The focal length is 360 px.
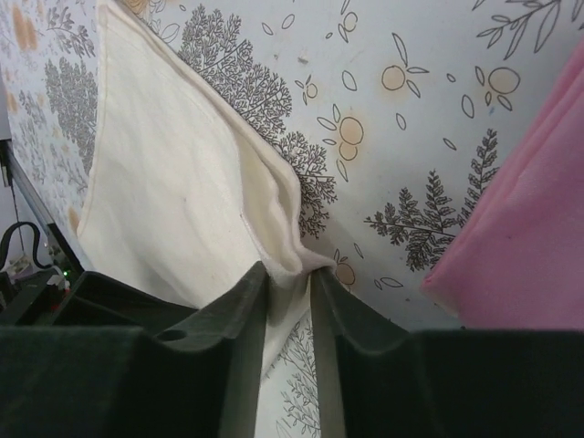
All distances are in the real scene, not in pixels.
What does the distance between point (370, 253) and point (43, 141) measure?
0.456m

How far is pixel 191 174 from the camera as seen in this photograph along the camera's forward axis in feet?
0.704

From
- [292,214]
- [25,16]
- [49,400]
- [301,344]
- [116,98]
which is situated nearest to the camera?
[49,400]

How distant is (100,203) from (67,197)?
0.417 ft

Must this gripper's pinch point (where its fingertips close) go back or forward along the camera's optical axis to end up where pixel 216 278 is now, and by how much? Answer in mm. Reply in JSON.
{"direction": "forward", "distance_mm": 72}

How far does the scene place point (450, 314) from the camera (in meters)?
0.126

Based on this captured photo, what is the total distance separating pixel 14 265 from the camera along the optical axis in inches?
28.47

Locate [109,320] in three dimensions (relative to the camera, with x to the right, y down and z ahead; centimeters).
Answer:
(-10.7, 5.7, 20.7)

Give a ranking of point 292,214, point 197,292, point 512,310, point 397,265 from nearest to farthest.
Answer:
point 512,310 → point 397,265 → point 292,214 → point 197,292

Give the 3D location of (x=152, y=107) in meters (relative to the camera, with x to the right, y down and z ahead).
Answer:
(-0.091, -0.075, 0.232)

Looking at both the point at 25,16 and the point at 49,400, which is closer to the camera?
the point at 49,400

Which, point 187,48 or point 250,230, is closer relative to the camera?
point 250,230

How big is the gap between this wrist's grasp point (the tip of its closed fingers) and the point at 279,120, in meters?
0.066

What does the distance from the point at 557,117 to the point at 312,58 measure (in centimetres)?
8.9

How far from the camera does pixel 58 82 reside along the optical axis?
0.343 m

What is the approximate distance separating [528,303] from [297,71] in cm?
11.6

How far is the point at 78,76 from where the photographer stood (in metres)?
0.305

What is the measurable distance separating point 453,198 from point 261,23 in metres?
0.108

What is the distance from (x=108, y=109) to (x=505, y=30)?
27.5 cm

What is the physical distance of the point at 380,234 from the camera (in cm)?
13.8

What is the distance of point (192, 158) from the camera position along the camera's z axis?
0.690ft

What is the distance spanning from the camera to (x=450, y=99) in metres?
0.109

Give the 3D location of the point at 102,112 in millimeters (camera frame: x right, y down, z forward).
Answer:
(-151, -88, 282)

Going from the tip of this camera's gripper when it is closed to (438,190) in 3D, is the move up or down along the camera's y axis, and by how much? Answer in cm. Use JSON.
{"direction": "up", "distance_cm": 3.0}

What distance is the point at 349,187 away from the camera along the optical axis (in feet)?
0.467

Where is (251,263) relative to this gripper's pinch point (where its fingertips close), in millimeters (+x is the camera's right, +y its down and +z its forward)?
(-20, 2, 42)

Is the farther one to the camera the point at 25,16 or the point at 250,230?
the point at 25,16
